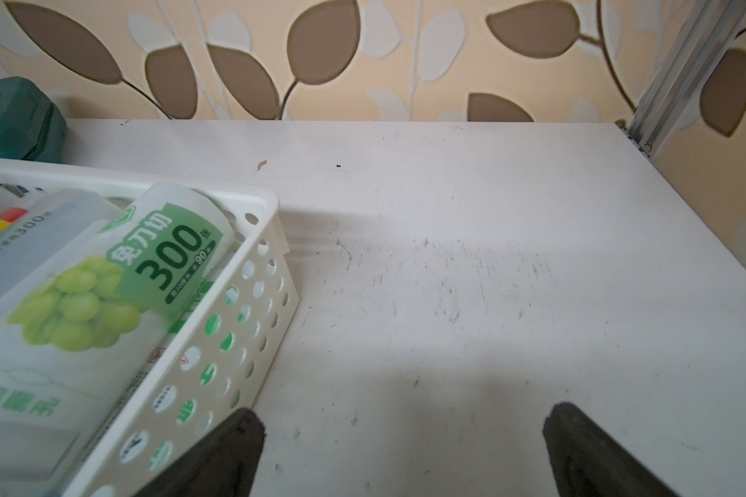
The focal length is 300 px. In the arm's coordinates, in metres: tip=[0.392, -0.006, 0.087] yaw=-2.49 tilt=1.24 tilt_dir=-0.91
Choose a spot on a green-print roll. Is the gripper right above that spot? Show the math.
Green-print roll: pixel (85, 297)
Where the gripper would land: (398, 477)
Error right in the image ≈ -0.125 m
Error up in the image ≈ 0.041 m
Image right, in the arm's axes = (cos(yaw), sin(yaw)) = (cos(-2.49), sin(-2.49)) = (-0.795, -0.606)
Image up, in the arm's axes = (-sin(yaw), cos(yaw)) = (0.606, -0.795)
Move = error right × image right + error up × image up = -0.125 × (-0.795, -0.606) + 0.041 × (0.606, -0.795) = (0.124, 0.043) m
New position = tip + move = (0.392, -0.006) + (0.124, 0.043) = (0.516, 0.037) m
Length of the move = √(0.124² + 0.043²) = 0.131 m
Lined up (within 0.02 m)? 0.131 ≥ 0.02, so no
